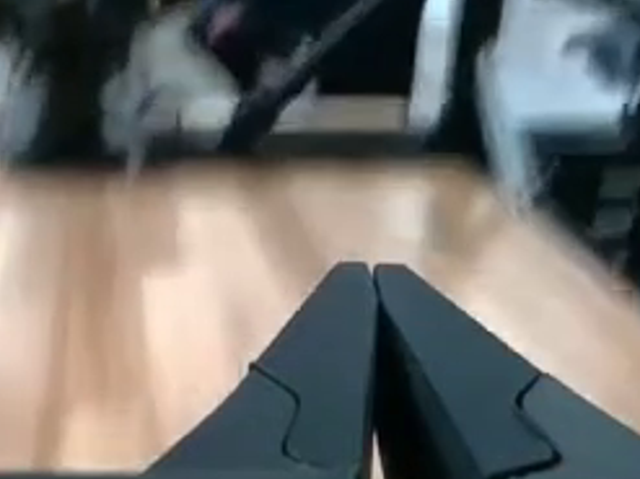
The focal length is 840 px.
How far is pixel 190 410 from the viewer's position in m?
0.428

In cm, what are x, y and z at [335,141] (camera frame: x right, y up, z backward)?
(1.5, 9.7, -81.7)

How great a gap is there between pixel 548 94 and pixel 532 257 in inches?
10.84

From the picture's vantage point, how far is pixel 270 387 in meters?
0.072

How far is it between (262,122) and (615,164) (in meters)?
0.373

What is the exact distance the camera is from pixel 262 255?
60.9 centimetres

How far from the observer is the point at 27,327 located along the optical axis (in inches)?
19.27

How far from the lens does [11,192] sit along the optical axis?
26.79 inches

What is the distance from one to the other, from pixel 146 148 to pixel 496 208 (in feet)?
1.039

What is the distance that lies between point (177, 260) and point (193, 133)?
0.219m

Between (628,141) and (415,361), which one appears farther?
(628,141)

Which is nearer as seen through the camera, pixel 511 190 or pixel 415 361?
pixel 415 361

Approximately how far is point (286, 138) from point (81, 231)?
253mm

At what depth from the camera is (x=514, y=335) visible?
0.535 meters

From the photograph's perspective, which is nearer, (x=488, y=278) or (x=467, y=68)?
(x=488, y=278)

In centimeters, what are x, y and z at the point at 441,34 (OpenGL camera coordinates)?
(12.2, 20.5, -82.8)

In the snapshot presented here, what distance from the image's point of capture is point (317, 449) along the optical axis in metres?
0.063

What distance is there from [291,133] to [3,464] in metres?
0.491

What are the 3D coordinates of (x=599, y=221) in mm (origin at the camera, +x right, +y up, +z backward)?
(297, 20, -895)

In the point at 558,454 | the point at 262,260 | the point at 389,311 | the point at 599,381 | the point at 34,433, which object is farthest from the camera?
the point at 262,260

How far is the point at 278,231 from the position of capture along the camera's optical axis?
25.73 inches

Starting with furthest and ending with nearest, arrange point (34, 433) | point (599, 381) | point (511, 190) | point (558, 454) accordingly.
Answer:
1. point (511, 190)
2. point (599, 381)
3. point (34, 433)
4. point (558, 454)

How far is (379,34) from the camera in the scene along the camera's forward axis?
0.789 meters
